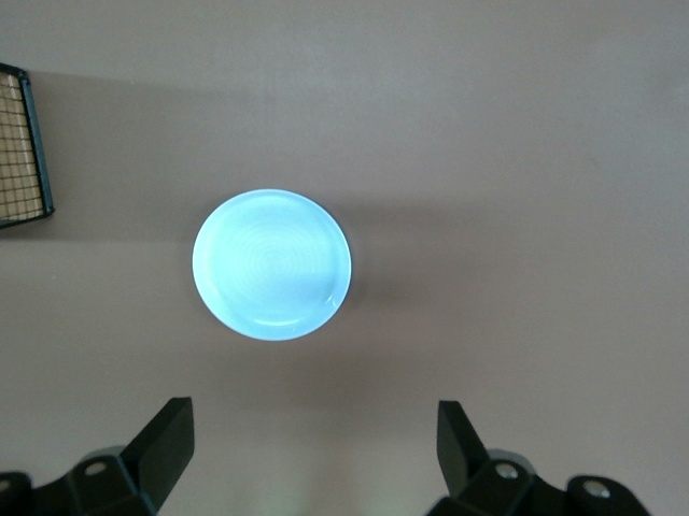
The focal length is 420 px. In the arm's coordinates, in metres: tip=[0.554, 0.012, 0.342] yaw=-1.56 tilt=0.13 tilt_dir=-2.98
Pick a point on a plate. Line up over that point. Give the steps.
Plate: pixel (271, 262)
Where the gripper would land: (329, 239)
Offset right in the picture: about -0.069 m
Offset up in the picture: about -0.028 m
Picture right, in the arm's axes = (cos(yaw), sin(yaw)) = (cos(-1.56), sin(-1.56)) = (0.011, -1.000)
Picture up, in the arm's axes = (-sin(yaw), cos(yaw)) = (1.000, 0.011)
Move = offset right * picture right + offset up * picture up = -0.069 * (0.011, -1.000) + (-0.028) * (1.000, 0.011) = (-0.029, 0.069) m
Goal = tip + move = (0.554, 0.012) + (-0.029, 0.069) = (0.525, 0.081) m
Length of the move = sqrt((-0.029)^2 + 0.069^2) = 0.075 m
Already lined up (within 0.02 m)? 0.075 >= 0.02, so no
